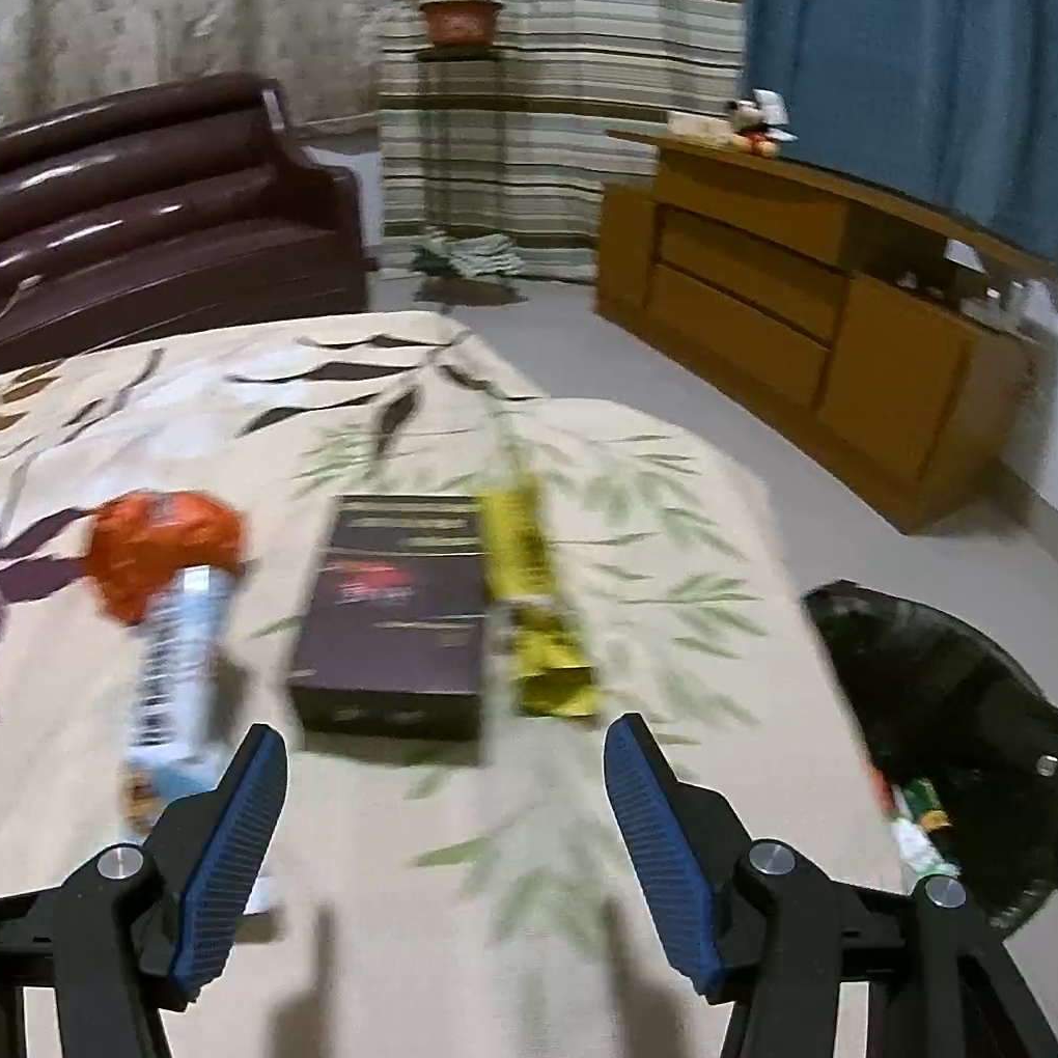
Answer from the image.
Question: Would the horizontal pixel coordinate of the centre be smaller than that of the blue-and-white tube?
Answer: no

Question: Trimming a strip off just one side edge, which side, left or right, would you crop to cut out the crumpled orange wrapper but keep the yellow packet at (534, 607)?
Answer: left

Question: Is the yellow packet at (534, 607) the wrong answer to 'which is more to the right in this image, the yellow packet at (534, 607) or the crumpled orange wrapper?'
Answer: no

